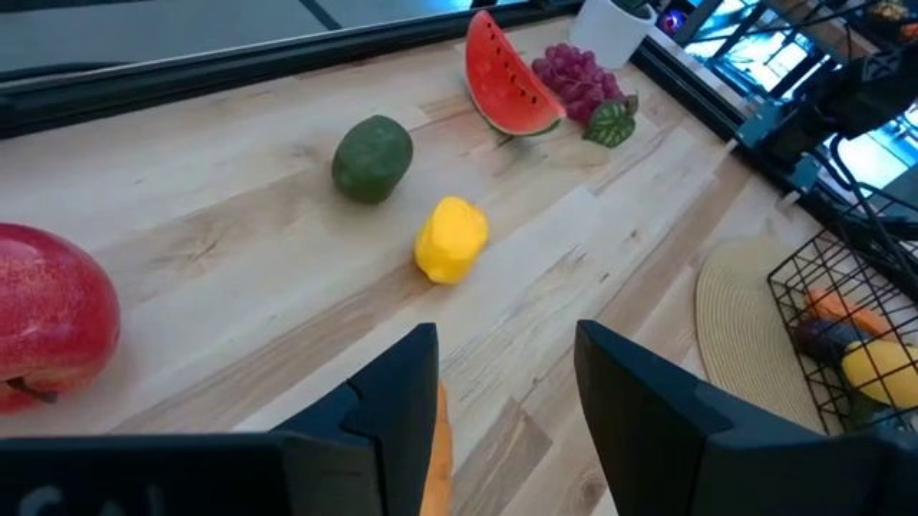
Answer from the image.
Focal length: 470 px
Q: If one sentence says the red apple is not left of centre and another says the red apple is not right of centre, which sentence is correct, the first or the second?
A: The second
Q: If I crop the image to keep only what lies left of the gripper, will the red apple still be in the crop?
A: Yes
